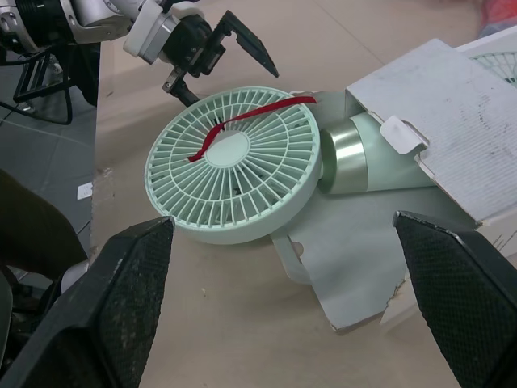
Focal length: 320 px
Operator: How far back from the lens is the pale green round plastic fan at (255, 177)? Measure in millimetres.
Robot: 231 millimetres from the camera.
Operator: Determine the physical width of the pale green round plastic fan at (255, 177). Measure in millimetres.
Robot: Looks like 139 millimetres.
